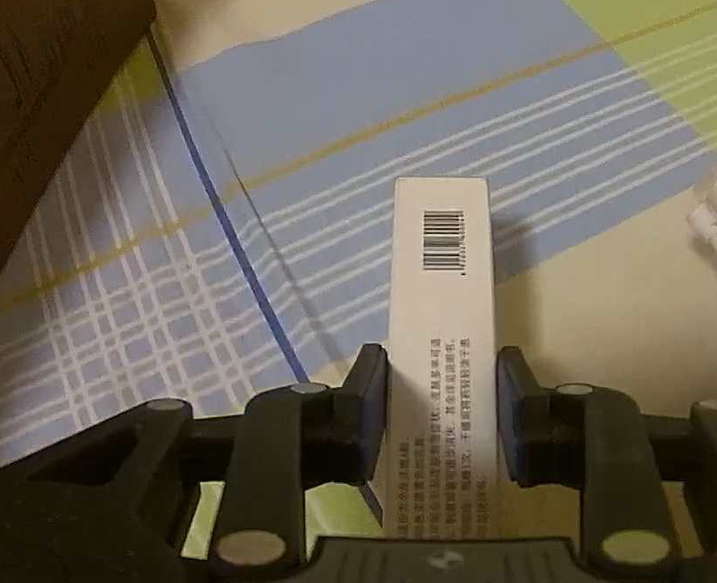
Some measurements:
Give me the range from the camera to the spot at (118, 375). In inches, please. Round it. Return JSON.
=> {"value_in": 8}
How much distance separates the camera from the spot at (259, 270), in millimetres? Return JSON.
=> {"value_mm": 221}
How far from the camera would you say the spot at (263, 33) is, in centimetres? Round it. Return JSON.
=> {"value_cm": 27}
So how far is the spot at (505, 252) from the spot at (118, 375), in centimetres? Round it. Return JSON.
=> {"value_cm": 14}
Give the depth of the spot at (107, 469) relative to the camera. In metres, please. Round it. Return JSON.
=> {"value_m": 0.09}
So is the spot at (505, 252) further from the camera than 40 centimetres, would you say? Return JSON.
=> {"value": false}
